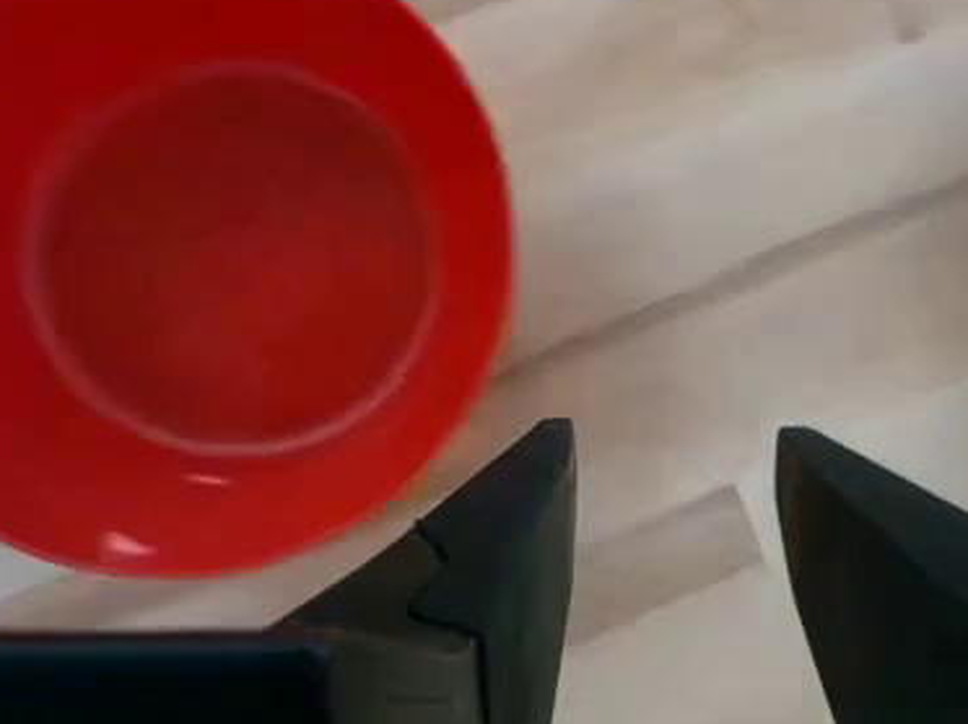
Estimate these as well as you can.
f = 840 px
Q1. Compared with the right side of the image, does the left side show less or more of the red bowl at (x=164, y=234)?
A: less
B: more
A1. B

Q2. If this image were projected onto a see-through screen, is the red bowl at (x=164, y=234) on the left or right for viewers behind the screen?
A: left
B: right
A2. B

